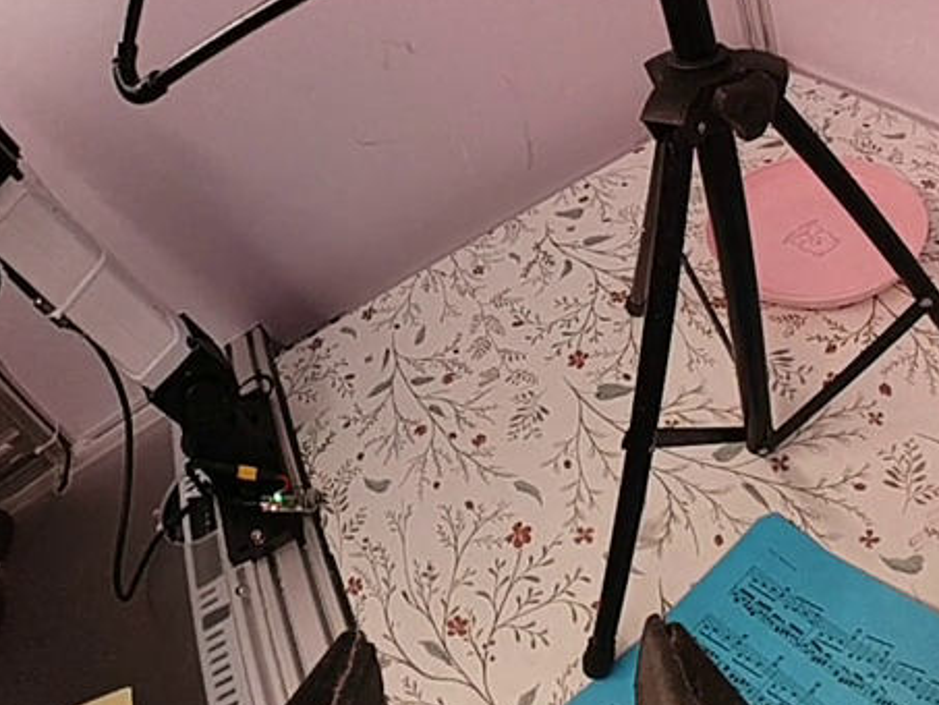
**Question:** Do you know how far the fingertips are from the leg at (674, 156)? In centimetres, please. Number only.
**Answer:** 22.5

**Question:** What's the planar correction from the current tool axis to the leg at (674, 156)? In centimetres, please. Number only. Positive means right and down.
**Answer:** 7.1, -2.1

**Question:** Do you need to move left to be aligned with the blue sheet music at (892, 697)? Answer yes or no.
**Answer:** No

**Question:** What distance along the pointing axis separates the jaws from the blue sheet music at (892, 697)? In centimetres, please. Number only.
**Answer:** 11.1

